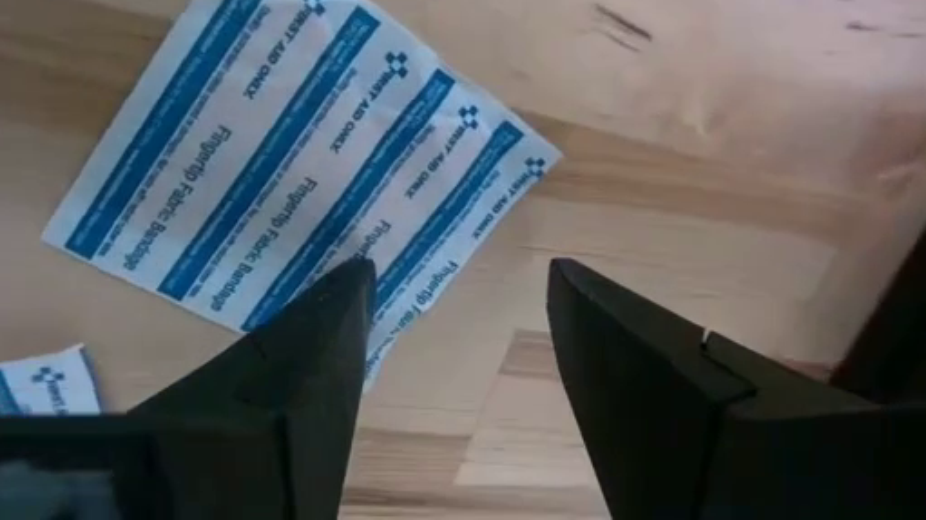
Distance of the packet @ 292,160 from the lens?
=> about 9.5cm
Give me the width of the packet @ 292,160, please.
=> about 6.3cm
